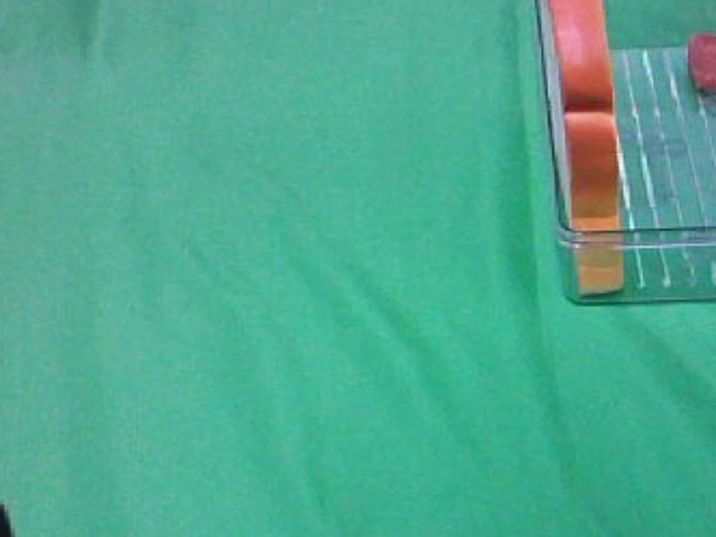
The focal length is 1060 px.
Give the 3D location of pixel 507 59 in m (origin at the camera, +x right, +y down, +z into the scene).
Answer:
(0.079, -0.111, 0.561)

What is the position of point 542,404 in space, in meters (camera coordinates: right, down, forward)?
(0.073, 0.054, 0.417)

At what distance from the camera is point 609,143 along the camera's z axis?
0.39 m

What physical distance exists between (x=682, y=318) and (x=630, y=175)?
0.287ft

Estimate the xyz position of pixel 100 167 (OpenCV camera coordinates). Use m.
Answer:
(-0.124, -0.049, 0.533)

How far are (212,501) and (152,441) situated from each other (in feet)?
0.13

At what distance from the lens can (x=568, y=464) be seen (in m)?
0.40

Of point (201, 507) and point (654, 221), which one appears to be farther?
point (654, 221)

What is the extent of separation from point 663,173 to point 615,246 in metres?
0.10

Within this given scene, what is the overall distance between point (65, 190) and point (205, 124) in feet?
0.25

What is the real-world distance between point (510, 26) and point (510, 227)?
149mm

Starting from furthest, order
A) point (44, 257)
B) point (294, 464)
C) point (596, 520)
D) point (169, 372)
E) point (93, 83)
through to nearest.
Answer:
point (93, 83), point (44, 257), point (169, 372), point (294, 464), point (596, 520)

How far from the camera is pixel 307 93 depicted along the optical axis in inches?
21.91

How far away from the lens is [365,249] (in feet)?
1.58

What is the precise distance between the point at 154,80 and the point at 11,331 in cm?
16.8

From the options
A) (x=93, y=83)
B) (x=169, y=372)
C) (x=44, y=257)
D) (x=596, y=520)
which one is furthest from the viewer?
(x=93, y=83)

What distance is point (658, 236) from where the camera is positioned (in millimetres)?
415

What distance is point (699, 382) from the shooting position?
1.367ft

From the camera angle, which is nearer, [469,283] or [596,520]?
[596,520]

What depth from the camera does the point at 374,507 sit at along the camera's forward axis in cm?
39.6

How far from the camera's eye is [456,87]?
55.0 cm

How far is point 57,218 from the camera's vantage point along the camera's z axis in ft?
1.68

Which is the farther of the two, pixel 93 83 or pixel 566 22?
pixel 93 83
